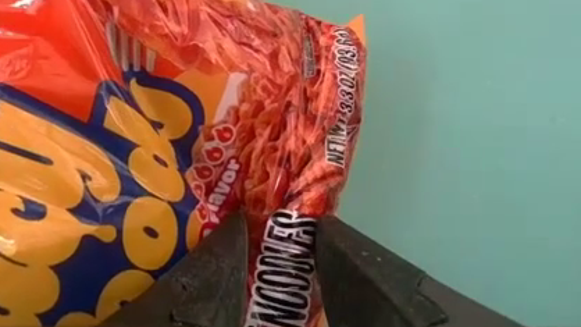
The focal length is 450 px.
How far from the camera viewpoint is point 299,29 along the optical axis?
0.356 feet

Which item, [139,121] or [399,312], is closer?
[399,312]

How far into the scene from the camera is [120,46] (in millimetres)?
88

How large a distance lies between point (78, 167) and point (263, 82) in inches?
1.72

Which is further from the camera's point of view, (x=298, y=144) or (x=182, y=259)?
(x=298, y=144)

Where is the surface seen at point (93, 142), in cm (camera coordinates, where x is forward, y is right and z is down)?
(8.2, -3.7, -0.4)

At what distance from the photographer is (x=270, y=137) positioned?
10.1 cm

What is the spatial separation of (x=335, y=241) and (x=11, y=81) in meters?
0.069

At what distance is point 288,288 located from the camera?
0.097 meters

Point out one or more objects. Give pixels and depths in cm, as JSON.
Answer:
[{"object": "packet", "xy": [84, 141], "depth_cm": 8.1}]

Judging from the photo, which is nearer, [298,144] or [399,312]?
[399,312]

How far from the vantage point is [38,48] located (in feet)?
0.260

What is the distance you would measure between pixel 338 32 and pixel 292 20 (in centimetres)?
1.2

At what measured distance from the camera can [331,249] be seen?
0.092m

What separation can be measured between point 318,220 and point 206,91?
0.038m

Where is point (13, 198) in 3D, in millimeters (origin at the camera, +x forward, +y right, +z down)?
(75, -49, 6)

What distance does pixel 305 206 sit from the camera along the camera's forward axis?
0.324 ft

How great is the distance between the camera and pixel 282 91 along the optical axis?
0.338 feet
